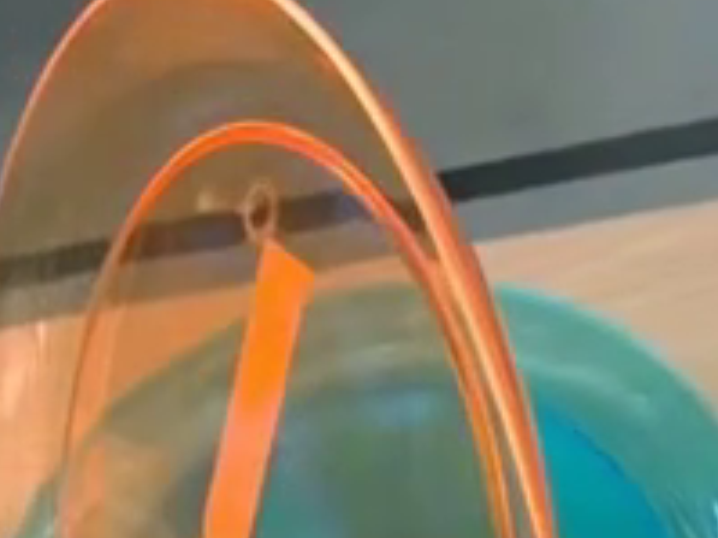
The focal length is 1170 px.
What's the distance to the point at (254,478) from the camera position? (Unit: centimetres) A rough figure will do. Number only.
16
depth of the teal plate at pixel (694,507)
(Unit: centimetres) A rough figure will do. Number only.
22
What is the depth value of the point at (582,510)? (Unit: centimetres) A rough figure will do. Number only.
23
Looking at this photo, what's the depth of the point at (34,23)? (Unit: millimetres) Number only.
2351
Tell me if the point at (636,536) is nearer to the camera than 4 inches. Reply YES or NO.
NO
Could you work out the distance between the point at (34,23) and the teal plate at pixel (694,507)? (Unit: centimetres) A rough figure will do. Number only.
230
